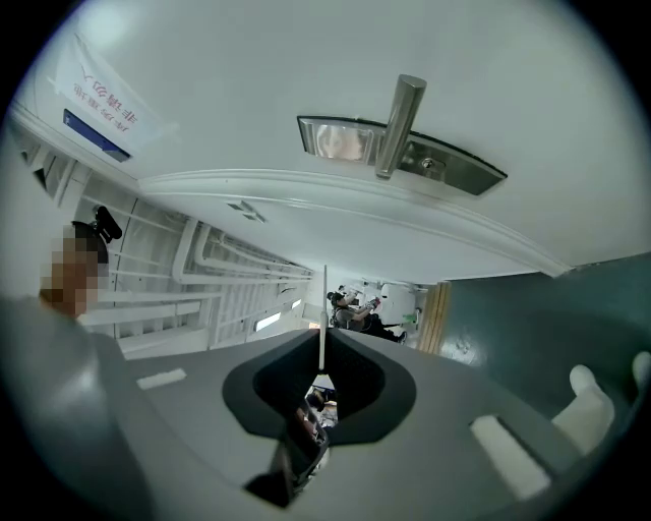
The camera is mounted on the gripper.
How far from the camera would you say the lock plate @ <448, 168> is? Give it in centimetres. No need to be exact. 18 centimetres
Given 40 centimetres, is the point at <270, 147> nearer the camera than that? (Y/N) Y
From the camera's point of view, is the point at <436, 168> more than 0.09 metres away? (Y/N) Y
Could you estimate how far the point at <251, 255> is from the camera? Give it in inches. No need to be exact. 72 inches
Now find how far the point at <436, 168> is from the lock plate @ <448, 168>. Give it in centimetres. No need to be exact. 2 centimetres
